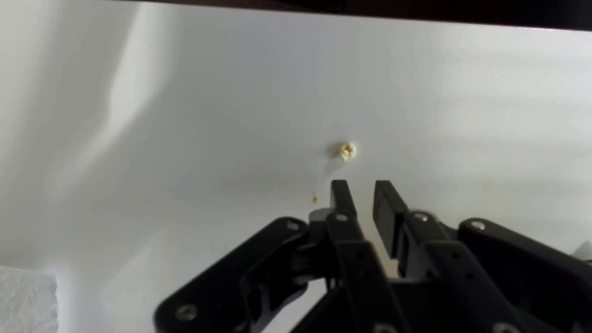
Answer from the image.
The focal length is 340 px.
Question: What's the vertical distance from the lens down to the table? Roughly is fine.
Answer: 19 cm

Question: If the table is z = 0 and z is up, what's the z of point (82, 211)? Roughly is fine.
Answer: 0 cm

